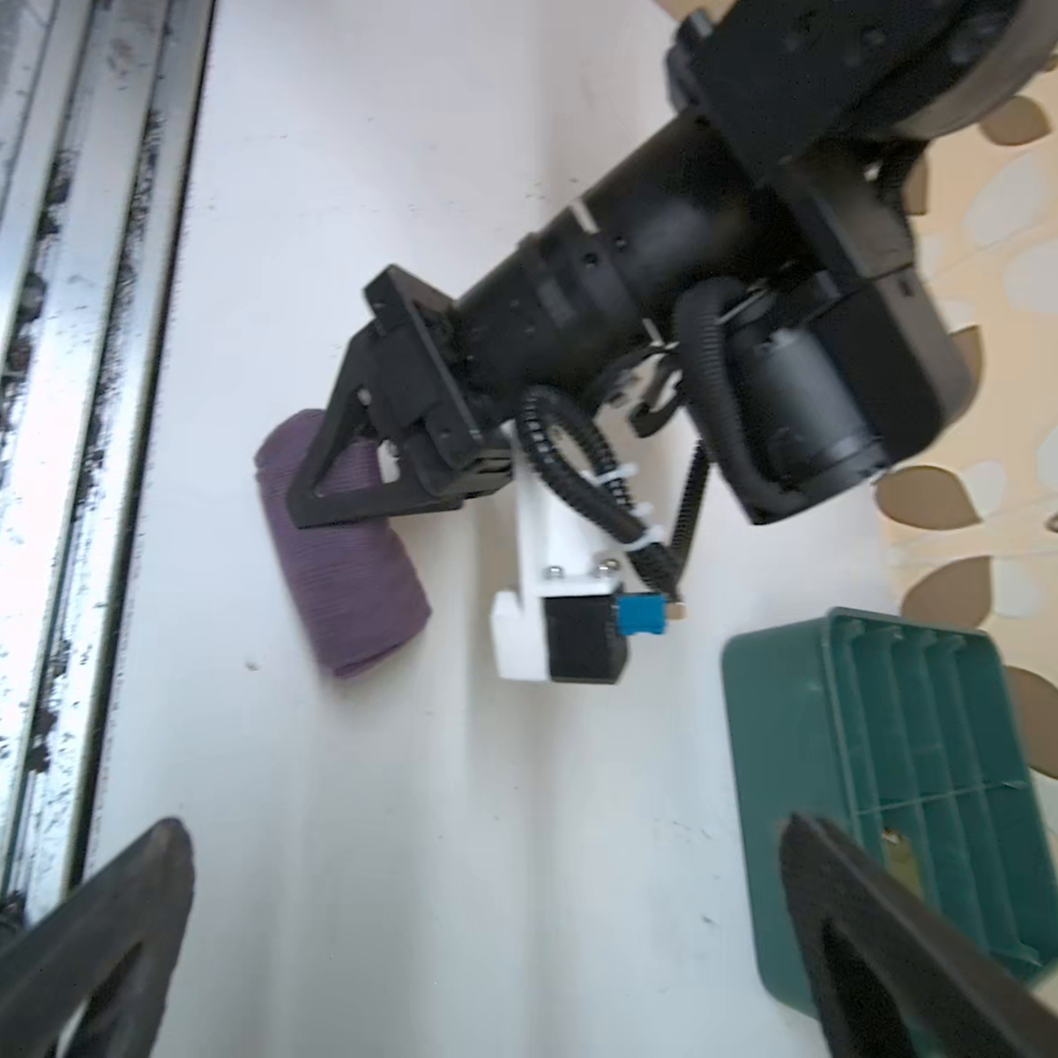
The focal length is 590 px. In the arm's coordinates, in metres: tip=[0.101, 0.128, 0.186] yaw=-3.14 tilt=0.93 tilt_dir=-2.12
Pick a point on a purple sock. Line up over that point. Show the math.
Purple sock: at (353, 578)
Going straight down, the gripper lands at: (219, 763)
Error right in the image ≈ 0.037 m
Error up in the image ≈ 0.069 m
Image right, in the arm's axes = (cos(yaw), sin(yaw)) = (cos(-3.14), sin(-3.14)) = (-1.000, -0.002)
Image up, in the arm's axes = (-sin(yaw), cos(yaw)) = (0.002, -1.000)
Move = error right × image right + error up × image up = 0.037 × (-1.000, -0.002) + 0.069 × (0.002, -1.000) = (-0.037, -0.069) m
Target = tip + move = (0.101, 0.128) + (-0.037, -0.069) = (0.064, 0.059) m
Length of the move = √((-0.037)² + (-0.069)²) = 0.078 m
Lined up already (within 0.02 m)? 0.078 ≥ 0.02, so no
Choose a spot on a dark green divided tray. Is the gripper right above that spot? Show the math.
Dark green divided tray: at (774, 733)
Going straight down, the gripper lands at: (219, 763)
Error right in the image ≈ 0.330 m
Error up in the image ≈ 0.002 m
Image right, in the arm's axes = (cos(yaw), sin(yaw)) = (cos(-3.14), sin(-3.14)) = (-1.000, -0.002)
Image up, in the arm's axes = (-sin(yaw), cos(yaw)) = (0.002, -1.000)
Move = error right × image right + error up × image up = 0.330 × (-1.000, -0.002) + 0.002 × (0.002, -1.000) = (-0.330, -0.003) m
Target = tip + move = (0.101, 0.128) + (-0.330, -0.003) = (-0.229, 0.125) m
Length of the move = √((-0.330)² + (-0.003)²) = 0.330 m
Lined up (within 0.02 m)? 0.330 ≥ 0.02, so no
